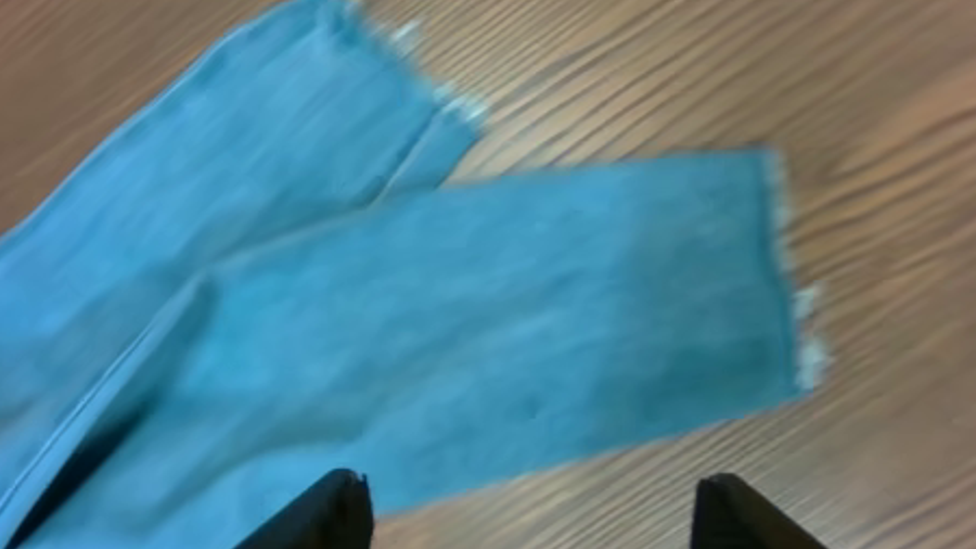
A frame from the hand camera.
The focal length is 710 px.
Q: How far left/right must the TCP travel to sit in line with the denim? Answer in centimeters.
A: 14.5 centimetres to the left
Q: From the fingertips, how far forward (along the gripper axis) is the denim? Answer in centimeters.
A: about 25.7 centimetres
